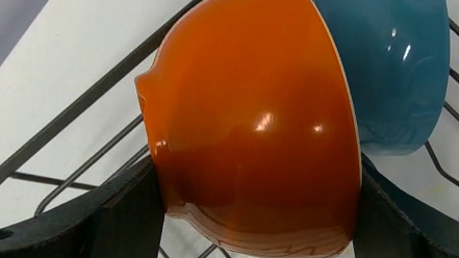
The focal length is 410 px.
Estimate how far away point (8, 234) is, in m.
0.077
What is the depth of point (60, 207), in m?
0.095
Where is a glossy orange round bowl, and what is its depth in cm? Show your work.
Pixel: (245, 97)
Endpoints: (149, 148), (350, 101)
Size in pixels = √((350 − 149)² + (148 − 101)²) = 206 px
True size ≈ 6.3 cm
Depth = focal length × true size / size in pixels = 410 × 6.3 / 206 = 12.5 cm
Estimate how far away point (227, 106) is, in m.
0.115
